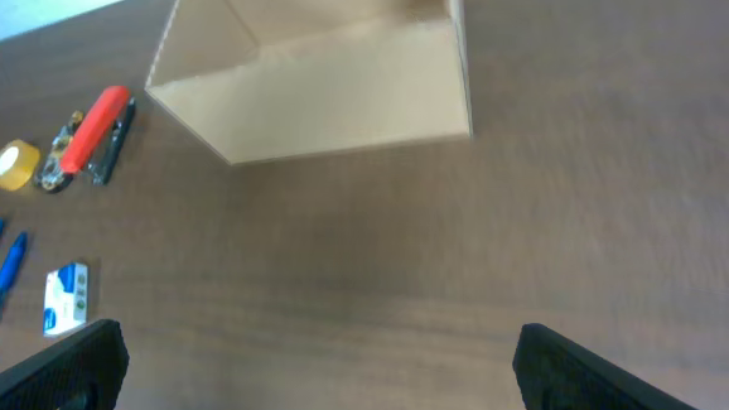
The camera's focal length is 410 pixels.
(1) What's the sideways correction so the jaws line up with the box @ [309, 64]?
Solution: 0.8cm left.
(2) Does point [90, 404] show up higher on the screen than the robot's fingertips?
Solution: No.
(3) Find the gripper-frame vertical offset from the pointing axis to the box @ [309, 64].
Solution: 3.9cm up.
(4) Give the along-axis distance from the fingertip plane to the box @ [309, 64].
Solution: 16.9cm.
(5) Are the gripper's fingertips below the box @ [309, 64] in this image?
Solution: Yes.
